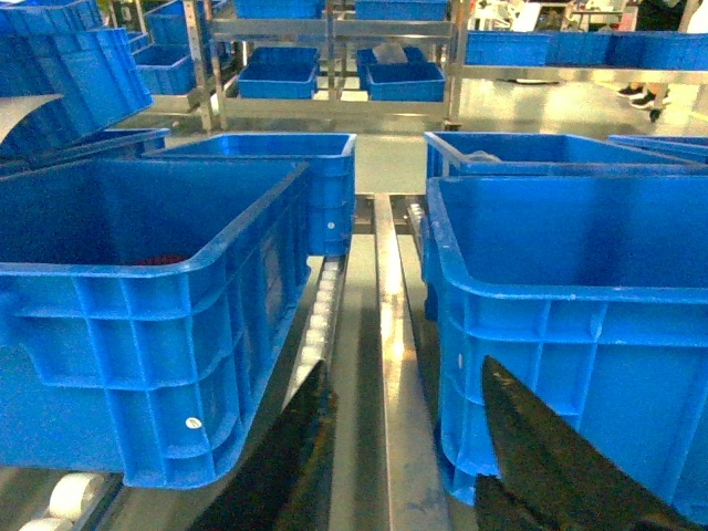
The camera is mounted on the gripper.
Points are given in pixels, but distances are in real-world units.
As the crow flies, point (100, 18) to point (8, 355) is 81.9 cm.
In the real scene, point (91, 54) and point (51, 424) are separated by 81.9 cm, point to point.
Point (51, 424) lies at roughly 29.2 cm from the camera.
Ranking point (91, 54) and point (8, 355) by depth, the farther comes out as point (91, 54).
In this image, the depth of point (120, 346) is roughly 26.2 cm.
